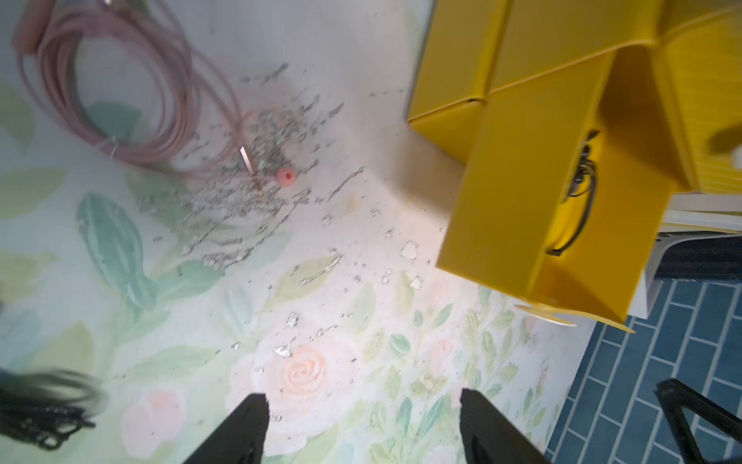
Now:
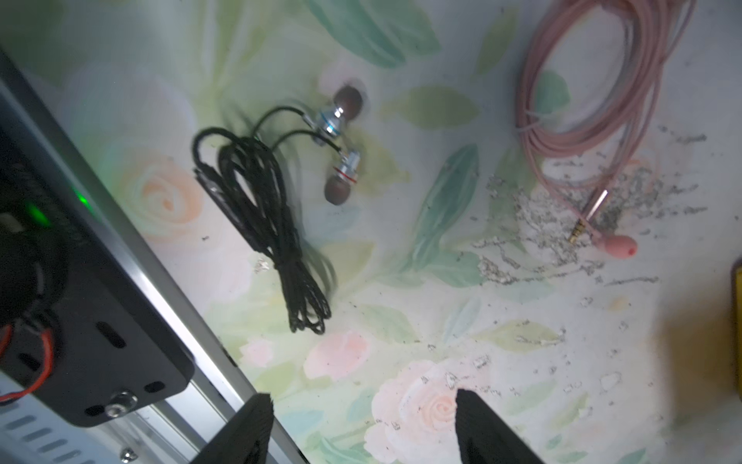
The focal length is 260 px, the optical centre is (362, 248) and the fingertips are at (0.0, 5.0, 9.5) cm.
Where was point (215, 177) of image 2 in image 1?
out of view
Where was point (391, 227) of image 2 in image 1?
[84, 299]
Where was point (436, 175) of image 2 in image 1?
[80, 236]
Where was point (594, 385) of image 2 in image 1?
[402, 262]
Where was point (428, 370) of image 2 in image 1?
[255, 361]
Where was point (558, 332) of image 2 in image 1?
[331, 254]
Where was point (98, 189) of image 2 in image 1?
out of view
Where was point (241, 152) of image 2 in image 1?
out of view
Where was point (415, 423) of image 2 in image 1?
[291, 402]
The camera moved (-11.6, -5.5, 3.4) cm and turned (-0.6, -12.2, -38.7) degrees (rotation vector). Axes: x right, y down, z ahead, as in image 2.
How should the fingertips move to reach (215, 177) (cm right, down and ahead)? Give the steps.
Same point in image 1: out of view, so can't triangulate
Depth ≈ 10.0 cm
Right of the camera ≈ -5.7 cm
Down from the camera ≈ -2.5 cm
From the fingertips = (right, down, depth) - fingertips = (-5.7, -2.5, 10.0) - (0.0, 5.0, 9.5) = (-5.7, -7.5, 0.5) cm
Between the fingers? no
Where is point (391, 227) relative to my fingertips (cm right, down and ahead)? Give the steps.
Same point in image 1: (84, 299)
Lens distortion: small
With the camera's turn undone = (84, 299) rotated by (0.6, 12.2, 38.7) degrees = (203, 150)
Shift in x = 203 - 391 = -188 px
Pixels from centre = 203 - 362 = -159 px
Depth = (focal length * move right - pixels from centre * move ahead) / shift = (260 * (-11.6) - (-159) * 3.4) / (-188) = (-3016 - (-540.6)) / (-188) = -2475.4 / (-188) = 13.2 cm
Right of the camera = (x - centre x) * depth / focal length = (391 - 362) * 13.2 / 260 = 1.5 cm
Down from the camera = (y - centre y) * depth / focal length = (227 - 248) * 13.2 / 260 = -1.1 cm
From the fingertips = (right, down, depth) - fingertips = (1.5, -1.1, 13.2) - (0.0, 5.0, 9.5) = (1.5, -6.1, 3.7) cm
Between the fingers? no
